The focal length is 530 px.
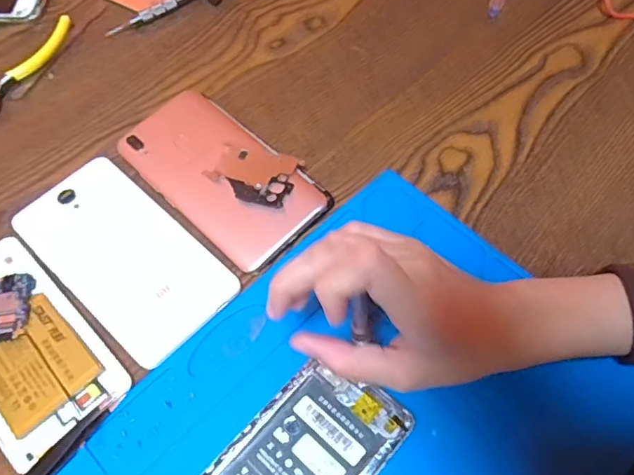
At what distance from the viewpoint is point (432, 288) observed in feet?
0.772

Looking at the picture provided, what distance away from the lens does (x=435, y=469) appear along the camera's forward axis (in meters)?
0.277

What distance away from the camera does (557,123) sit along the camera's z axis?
1.275 ft

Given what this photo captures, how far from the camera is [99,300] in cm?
34.5

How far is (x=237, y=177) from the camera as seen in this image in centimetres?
37.3

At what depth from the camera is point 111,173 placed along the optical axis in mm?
394

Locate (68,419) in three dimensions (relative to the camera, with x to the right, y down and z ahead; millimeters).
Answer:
(-139, 103, 313)

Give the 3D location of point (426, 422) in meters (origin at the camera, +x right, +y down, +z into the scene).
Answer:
(0.061, 0.103, 0.287)

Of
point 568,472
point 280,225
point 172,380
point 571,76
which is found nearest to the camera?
point 568,472

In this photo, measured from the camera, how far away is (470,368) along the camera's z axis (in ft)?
0.843

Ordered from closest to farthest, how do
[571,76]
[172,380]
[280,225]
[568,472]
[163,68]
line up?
1. [568,472]
2. [172,380]
3. [280,225]
4. [571,76]
5. [163,68]

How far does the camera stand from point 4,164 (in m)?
0.421

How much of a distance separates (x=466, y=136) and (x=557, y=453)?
226 millimetres

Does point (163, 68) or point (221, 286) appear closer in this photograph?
point (221, 286)

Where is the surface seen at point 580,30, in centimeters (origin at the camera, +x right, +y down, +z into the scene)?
(21.9, -17.2, 43.0)

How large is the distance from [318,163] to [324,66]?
0.320 ft

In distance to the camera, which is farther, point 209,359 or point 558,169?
point 558,169

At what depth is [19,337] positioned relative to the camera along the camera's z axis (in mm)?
338

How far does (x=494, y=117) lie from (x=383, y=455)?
256mm

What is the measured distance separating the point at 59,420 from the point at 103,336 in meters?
0.051

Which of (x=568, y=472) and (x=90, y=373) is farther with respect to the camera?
(x=90, y=373)

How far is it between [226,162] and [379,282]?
20.4 cm

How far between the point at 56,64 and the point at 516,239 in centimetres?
39.2
